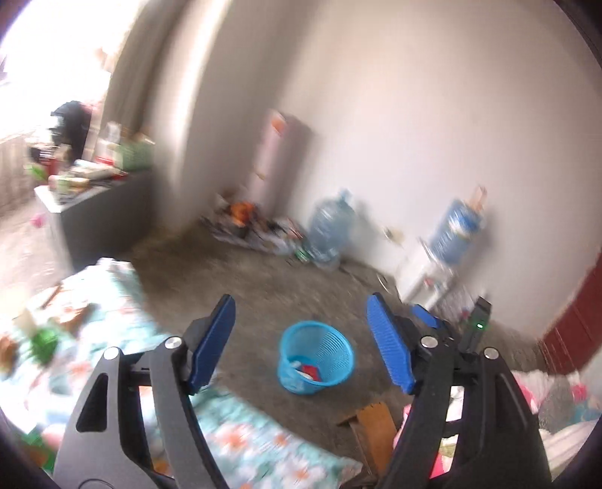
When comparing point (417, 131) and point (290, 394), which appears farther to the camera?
point (417, 131)

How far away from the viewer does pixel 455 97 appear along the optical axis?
3.300 ft

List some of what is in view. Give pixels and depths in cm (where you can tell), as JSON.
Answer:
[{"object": "white water dispenser", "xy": [429, 278]}, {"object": "floral bedsheet", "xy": [112, 301], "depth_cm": 29.3}]

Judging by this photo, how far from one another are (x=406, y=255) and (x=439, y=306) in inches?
18.30

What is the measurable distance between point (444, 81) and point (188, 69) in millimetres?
1461

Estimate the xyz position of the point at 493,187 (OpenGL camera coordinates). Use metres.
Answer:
(1.301, 0.358, -1.145)

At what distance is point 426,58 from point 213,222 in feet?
5.525

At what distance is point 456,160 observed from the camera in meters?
1.177

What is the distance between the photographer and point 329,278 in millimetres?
1410

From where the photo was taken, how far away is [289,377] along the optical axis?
0.674m

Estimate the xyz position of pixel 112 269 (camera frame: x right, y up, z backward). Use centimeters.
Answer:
(-41.1, -6.5, -37.4)

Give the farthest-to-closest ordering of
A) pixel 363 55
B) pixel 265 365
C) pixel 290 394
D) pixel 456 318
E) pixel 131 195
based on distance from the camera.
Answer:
pixel 456 318 > pixel 363 55 > pixel 131 195 > pixel 265 365 > pixel 290 394

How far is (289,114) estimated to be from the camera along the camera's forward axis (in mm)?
1364

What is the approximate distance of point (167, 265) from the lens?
1041 millimetres

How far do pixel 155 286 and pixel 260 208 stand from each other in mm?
806

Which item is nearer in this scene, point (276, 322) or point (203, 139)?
point (276, 322)

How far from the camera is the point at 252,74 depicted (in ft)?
3.921

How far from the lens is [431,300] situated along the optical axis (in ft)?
4.601
